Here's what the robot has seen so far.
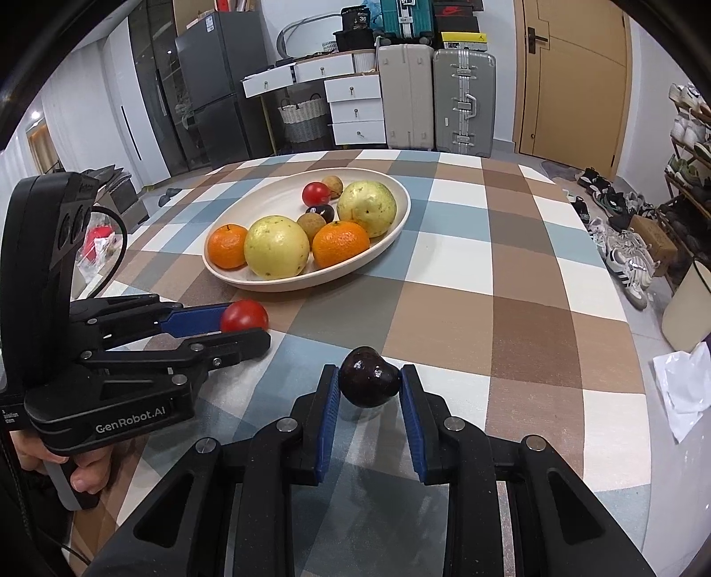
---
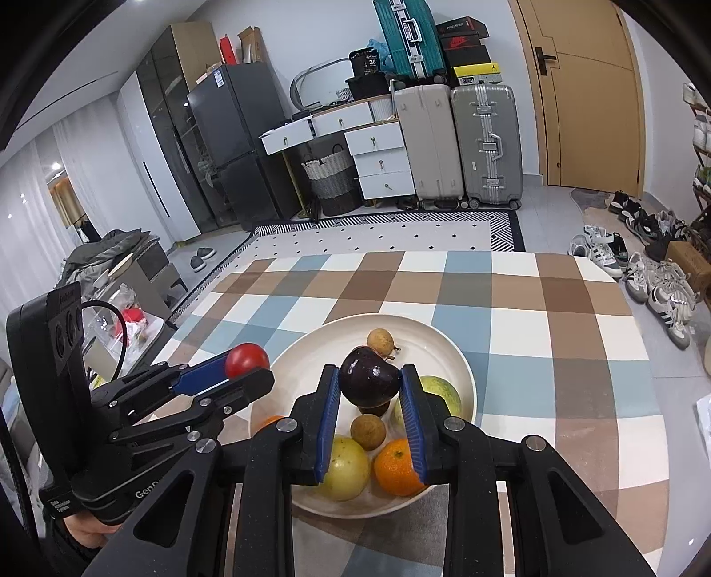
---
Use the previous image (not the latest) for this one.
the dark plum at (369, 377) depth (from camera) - 119 millimetres
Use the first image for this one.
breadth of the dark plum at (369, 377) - 28 millimetres
